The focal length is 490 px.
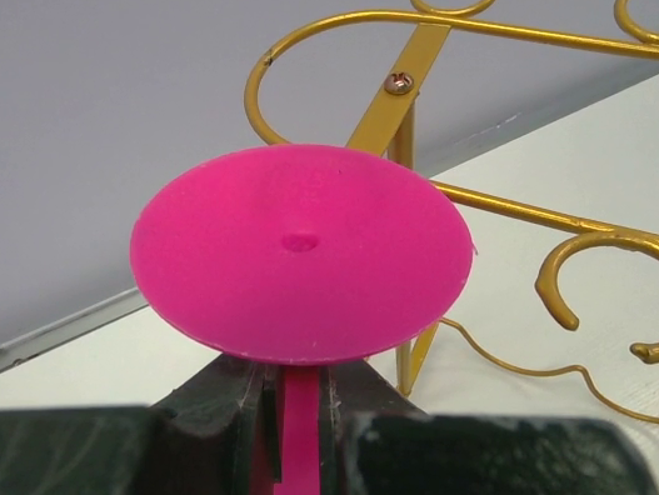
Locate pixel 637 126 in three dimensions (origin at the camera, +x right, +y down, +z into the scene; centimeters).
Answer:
(38.6, -15.1, 61.7)

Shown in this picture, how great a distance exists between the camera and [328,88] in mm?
486

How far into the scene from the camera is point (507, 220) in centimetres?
54.5

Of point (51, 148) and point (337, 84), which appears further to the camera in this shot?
point (337, 84)

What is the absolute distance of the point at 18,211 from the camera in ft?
1.397

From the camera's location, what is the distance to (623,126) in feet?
2.034

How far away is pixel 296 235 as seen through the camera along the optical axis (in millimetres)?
111

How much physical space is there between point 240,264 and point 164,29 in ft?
1.110

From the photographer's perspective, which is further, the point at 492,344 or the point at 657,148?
the point at 657,148

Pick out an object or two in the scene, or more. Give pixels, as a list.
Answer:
- stem (298, 471)

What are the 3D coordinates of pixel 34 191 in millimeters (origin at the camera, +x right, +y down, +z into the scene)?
(-256, -48, 420)

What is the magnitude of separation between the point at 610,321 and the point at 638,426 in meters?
0.099

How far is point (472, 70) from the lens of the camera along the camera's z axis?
561 millimetres

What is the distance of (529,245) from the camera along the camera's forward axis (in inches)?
20.52

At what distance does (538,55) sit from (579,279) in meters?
0.283

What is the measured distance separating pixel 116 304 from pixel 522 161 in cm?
50.4

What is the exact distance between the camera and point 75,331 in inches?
20.66

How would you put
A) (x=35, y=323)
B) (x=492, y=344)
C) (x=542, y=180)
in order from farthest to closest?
(x=542, y=180), (x=35, y=323), (x=492, y=344)
